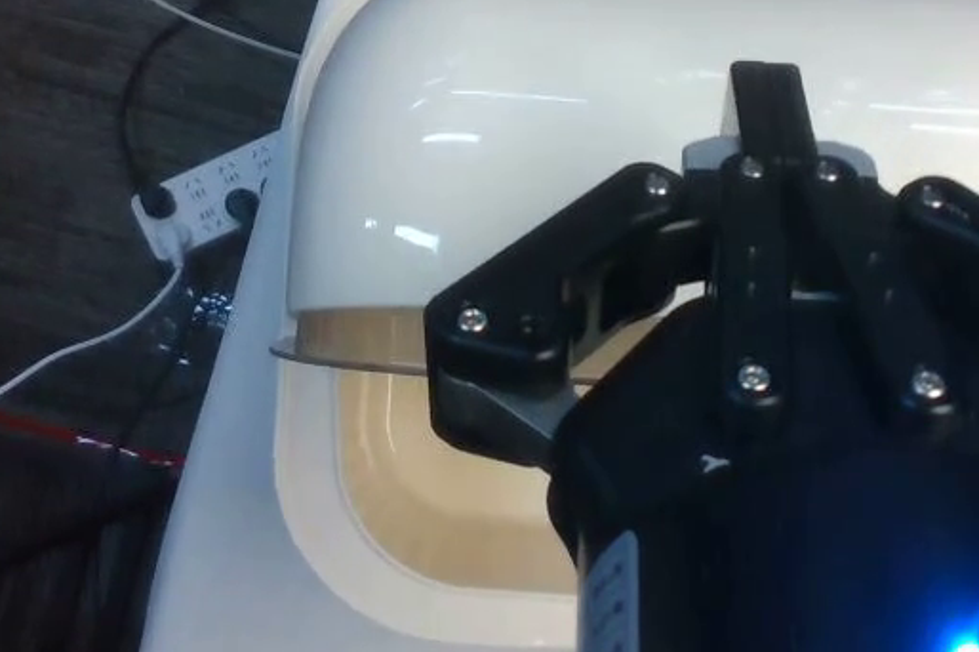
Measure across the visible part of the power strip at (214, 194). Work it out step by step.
Actual size ≈ 8.5 cm
Endpoints: (202, 166), (231, 232)
Size in pixels = √((231 - 202)² + (232 - 166)²) = 72 px
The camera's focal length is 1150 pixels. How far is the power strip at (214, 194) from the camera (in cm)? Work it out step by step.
Depth = focal length · actual size / size in pixels = 1150 · 8.5 / 72 = 135.8 cm
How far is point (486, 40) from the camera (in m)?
0.35
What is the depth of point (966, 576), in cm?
11.4
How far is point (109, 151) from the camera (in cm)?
139.1
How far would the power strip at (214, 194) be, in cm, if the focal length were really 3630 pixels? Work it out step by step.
Depth = focal length · actual size / size in pixels = 3630 · 8.5 / 72 = 428.5 cm
